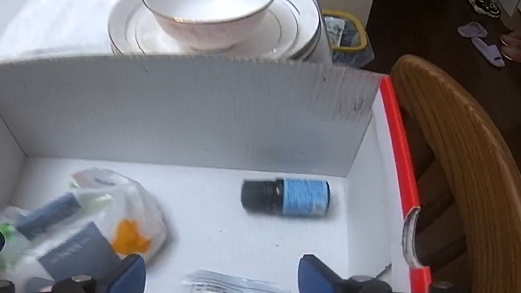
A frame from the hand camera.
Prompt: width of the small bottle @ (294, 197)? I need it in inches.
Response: I'd put it at 1.0 inches.

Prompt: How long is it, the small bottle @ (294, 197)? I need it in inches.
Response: Around 2.5 inches, longest side.

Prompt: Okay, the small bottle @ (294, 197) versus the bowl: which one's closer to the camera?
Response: The small bottle is nearer the lens.

